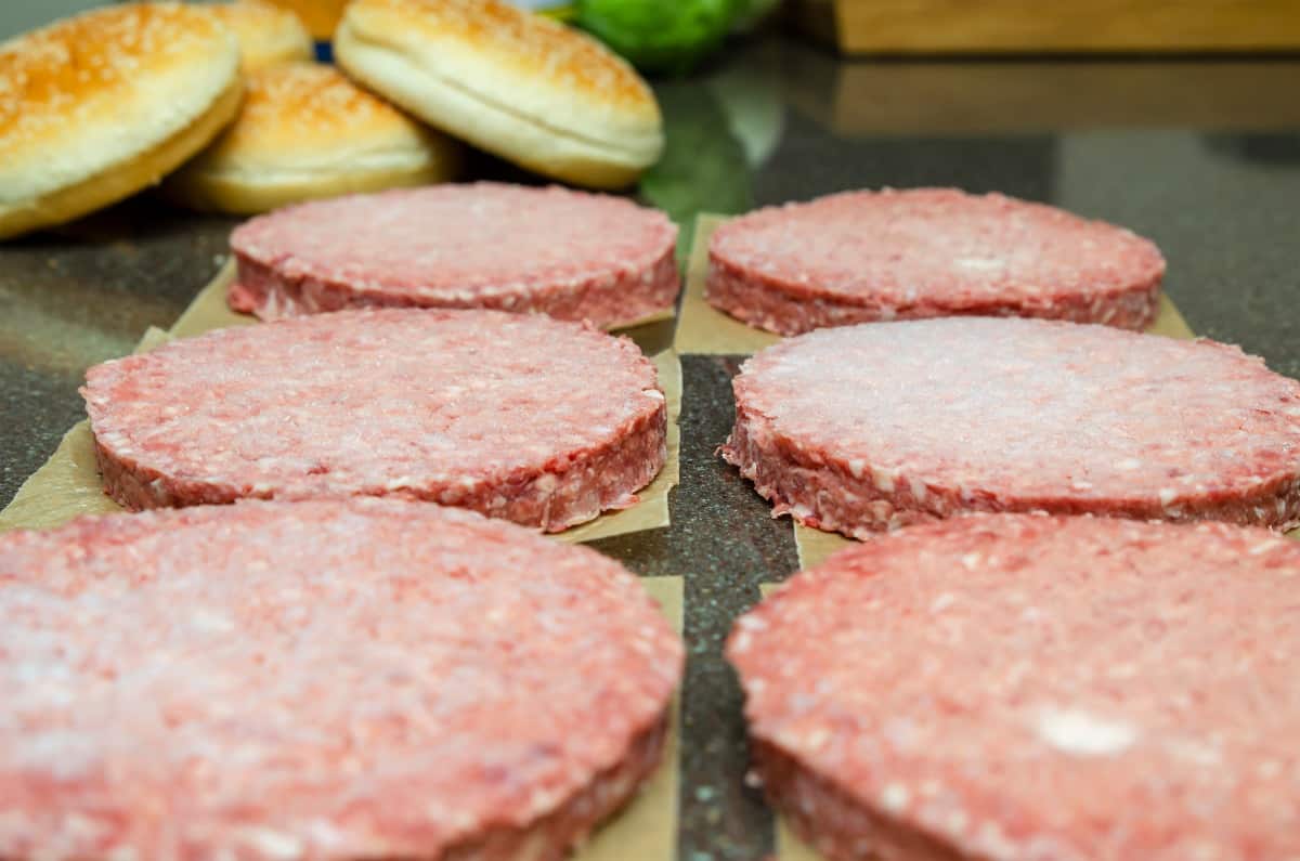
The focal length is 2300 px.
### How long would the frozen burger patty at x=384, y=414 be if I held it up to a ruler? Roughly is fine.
5 in

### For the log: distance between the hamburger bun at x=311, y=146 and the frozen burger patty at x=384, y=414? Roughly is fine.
7 in

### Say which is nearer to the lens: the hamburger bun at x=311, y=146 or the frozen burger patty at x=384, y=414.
The frozen burger patty

